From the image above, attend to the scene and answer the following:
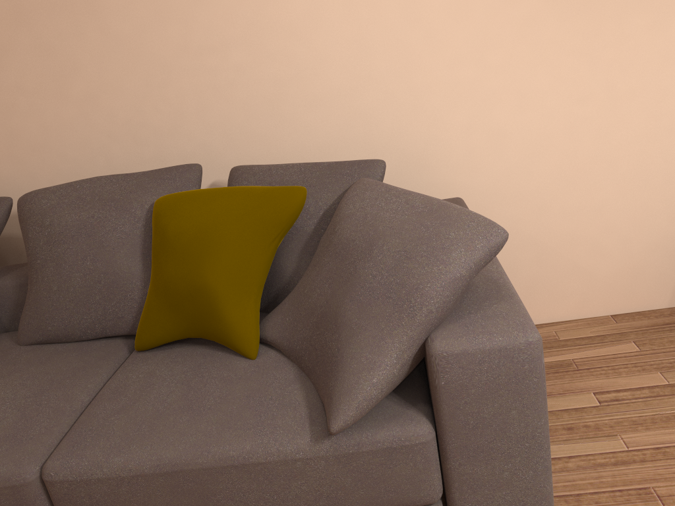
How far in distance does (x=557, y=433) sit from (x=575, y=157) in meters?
1.20

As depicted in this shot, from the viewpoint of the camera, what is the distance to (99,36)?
8.26 ft

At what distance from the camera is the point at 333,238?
66.8 inches

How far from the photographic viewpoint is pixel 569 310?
111 inches

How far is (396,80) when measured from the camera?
2506 millimetres

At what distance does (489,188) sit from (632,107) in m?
0.67

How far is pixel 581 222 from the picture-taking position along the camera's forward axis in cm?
267

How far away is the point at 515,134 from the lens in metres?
2.55

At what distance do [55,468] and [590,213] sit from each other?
232 cm

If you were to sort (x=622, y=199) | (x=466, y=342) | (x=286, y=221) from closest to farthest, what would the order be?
(x=466, y=342) → (x=286, y=221) → (x=622, y=199)

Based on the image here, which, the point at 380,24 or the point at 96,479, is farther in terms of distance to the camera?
the point at 380,24

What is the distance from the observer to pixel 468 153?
2592 mm

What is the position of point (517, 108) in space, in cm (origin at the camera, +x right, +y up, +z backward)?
(78, 62, -252)

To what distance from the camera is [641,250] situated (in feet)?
8.85

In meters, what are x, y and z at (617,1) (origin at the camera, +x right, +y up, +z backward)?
(1.13, 1.01, -2.35)

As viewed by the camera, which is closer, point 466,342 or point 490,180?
point 466,342

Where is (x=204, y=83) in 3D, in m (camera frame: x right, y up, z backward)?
(-0.58, 0.74, -2.56)

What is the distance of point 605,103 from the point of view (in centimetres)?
249

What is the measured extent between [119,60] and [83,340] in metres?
1.22

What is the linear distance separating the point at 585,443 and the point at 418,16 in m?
1.76

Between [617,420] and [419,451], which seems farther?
[617,420]

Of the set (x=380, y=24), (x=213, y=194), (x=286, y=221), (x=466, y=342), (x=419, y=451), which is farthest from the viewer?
(x=380, y=24)

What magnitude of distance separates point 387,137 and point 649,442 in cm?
155
